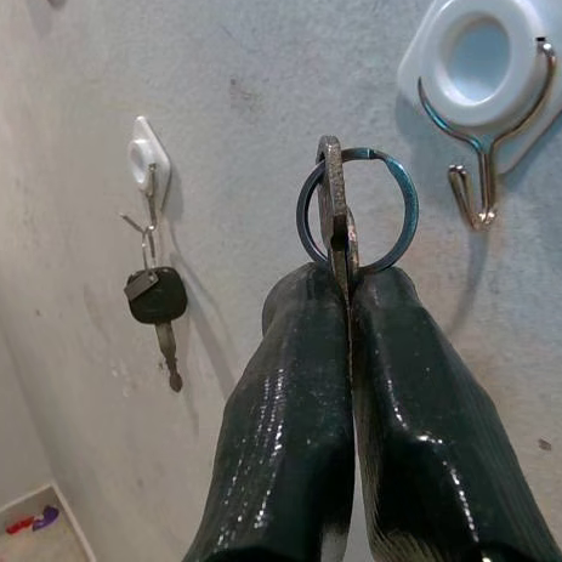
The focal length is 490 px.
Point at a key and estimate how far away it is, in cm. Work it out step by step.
Location: (154, 289)
Edges: (149, 269), (182, 385)
Span in the image = sqrt((182 - 149)**2 + (385 - 269)**2) = 121 px
True span ~ 7.6 cm
Distance = focal length * true span / span in the image = 490 * 7.6 / 121 = 30.8 cm
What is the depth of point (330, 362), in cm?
6.8
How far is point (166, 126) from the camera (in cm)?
25.8
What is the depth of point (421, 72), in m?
0.123
